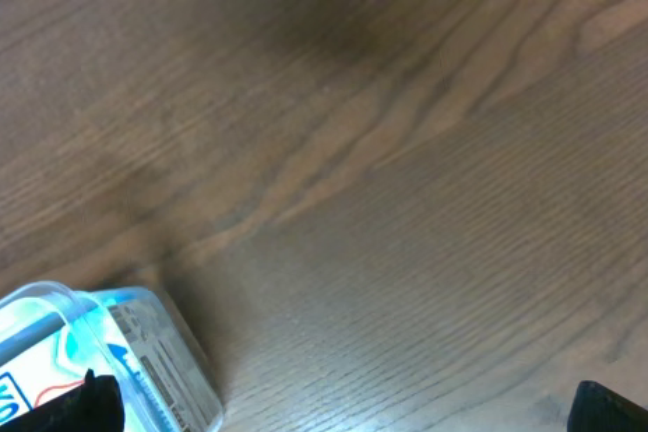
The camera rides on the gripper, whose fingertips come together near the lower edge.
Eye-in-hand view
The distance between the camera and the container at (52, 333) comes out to 28.0 cm.
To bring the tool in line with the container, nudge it left.
